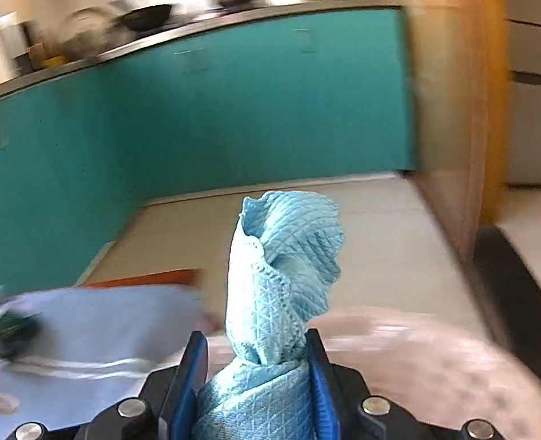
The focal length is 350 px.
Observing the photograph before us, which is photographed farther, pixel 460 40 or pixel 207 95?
pixel 207 95

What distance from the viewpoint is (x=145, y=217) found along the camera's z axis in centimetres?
159.7

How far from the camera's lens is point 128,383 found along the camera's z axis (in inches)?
10.00

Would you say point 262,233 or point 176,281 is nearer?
point 262,233

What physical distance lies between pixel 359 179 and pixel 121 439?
156.1cm

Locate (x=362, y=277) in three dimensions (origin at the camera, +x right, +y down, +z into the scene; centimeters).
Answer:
(27.4, 16.8, 101.9)

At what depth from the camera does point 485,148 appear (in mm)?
781

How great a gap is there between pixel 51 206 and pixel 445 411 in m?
1.22

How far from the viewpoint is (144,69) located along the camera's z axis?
1360mm

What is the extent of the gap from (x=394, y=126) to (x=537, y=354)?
3.484 ft

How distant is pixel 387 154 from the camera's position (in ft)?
4.82

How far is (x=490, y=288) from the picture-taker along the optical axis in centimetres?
83.5

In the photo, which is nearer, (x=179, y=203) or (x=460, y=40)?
(x=460, y=40)

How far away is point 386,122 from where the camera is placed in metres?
1.40

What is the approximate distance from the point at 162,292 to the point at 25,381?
188 mm

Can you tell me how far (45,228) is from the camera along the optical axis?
999 millimetres

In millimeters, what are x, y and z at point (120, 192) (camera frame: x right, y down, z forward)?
(-666, -131, 1479)
